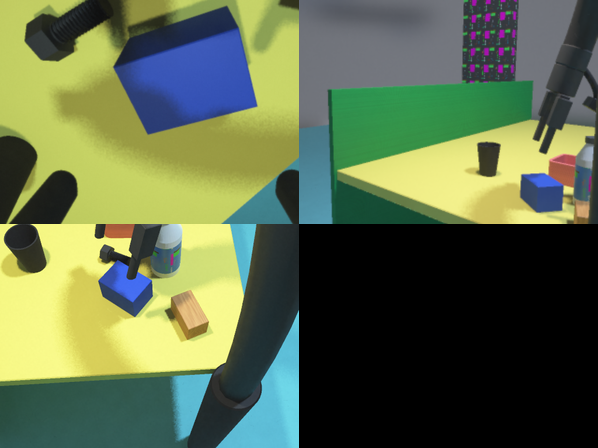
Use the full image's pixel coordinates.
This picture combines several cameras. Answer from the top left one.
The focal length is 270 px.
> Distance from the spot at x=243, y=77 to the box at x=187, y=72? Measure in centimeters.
around 3.7 cm
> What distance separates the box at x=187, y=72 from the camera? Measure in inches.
around 6.9 in
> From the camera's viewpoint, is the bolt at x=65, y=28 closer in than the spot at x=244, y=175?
yes
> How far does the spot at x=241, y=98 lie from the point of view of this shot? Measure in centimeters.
around 18.0 cm
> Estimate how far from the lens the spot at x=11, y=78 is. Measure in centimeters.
around 26.5 cm
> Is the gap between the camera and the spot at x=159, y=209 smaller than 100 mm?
no
